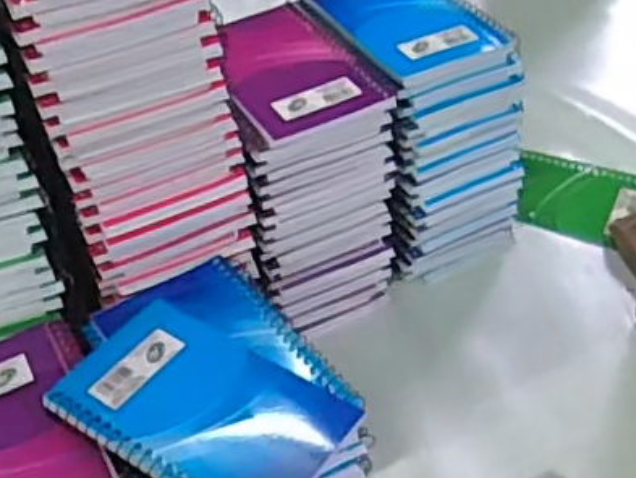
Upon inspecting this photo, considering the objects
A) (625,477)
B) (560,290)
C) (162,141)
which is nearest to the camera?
(162,141)

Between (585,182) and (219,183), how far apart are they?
13.64 inches

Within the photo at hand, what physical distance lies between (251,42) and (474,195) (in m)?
0.181

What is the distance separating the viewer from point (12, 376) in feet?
1.491

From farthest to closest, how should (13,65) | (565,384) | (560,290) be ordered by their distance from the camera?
(560,290)
(565,384)
(13,65)

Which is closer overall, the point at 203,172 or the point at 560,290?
the point at 203,172

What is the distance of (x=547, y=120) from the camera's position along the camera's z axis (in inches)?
31.59

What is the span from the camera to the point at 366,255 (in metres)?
0.600

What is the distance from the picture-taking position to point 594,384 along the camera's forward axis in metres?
0.569

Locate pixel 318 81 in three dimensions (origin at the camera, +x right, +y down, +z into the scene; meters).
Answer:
(0.000, -0.092, 0.530)

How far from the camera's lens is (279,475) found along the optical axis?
15.74 inches

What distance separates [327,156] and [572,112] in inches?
13.75

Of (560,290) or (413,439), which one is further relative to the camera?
(560,290)

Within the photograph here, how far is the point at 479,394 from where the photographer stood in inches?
22.54

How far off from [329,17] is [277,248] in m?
0.156

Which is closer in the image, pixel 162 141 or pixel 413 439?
pixel 162 141

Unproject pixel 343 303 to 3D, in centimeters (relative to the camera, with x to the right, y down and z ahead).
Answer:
(1.8, 4.4, 61.4)

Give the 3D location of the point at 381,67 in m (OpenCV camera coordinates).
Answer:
(0.038, -0.102, 0.543)

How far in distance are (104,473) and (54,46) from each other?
0.631ft

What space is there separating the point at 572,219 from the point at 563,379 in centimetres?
17.1

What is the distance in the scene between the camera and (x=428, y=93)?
54.6 centimetres

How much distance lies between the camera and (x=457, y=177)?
0.603 meters

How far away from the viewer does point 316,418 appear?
0.424m
